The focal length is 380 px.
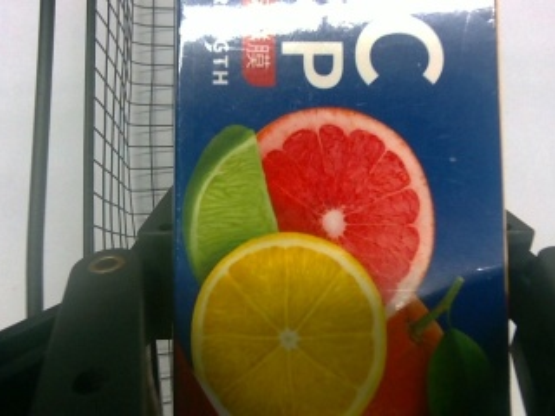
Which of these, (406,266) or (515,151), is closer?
(406,266)

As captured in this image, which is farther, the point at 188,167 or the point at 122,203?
the point at 122,203

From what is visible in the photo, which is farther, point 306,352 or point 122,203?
point 122,203

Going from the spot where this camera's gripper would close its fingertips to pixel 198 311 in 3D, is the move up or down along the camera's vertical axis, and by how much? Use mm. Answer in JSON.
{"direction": "down", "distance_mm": 23}

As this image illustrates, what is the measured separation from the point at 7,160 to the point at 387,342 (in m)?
0.240

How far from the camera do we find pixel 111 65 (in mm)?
234

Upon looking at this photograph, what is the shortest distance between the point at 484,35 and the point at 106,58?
8.96 inches

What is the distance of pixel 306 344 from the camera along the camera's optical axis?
0.065 m

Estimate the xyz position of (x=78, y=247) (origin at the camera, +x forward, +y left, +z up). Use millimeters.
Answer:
(216, 112, -22)

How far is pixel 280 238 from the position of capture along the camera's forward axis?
6.8 centimetres

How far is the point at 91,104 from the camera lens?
15.5cm

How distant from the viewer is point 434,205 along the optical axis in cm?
6.8

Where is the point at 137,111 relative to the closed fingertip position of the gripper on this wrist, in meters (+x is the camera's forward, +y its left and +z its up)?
(0.122, 0.093, 0.054)

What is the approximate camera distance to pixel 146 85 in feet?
0.762

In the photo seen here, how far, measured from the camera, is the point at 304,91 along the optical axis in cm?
7.1

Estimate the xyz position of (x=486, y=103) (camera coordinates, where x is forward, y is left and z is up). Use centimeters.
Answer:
(6.9, -3.9, 2.0)

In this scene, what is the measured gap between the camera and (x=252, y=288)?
0.067 meters

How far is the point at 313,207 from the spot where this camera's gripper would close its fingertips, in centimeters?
3.9

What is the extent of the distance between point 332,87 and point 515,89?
23.7cm

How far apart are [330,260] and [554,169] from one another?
0.246 metres

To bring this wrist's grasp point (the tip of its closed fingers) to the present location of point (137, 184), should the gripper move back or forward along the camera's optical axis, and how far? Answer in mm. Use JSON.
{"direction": "forward", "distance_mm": 116}

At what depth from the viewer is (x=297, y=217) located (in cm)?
6.8

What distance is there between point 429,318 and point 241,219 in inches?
1.49

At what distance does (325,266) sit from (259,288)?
12 mm

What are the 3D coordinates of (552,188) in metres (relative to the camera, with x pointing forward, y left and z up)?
(0.237, -0.179, 0.013)
